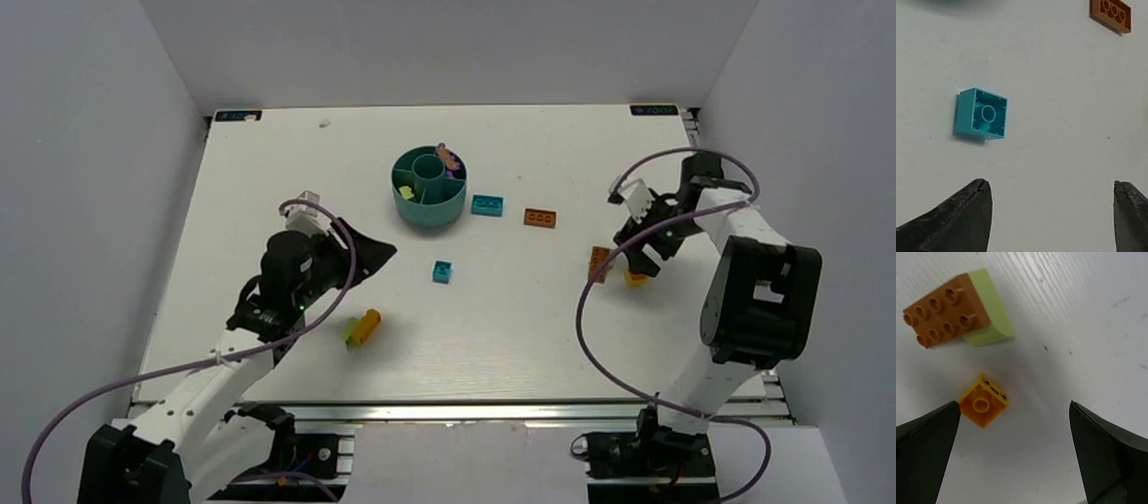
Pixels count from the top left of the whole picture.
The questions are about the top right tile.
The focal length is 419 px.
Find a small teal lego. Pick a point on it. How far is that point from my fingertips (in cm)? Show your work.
Where the fingertips would meet: at (1051, 190), depth ≈ 14.9 cm
Small teal lego: at (980, 114), depth ≈ 30.6 cm
Ahead = object depth - fingertip depth = 30.6 - 14.9 = 15.7 cm
Right of the fingertips ≈ -5.8 cm
Down from the fingertips ≈ -3.8 cm
Distance = √(ahead² + right² + down²) = √(15.7² + (-5.8)² + (-3.8)²) = 17.2 cm
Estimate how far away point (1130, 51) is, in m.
0.514
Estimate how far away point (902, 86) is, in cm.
28.4
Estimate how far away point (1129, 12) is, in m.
0.497
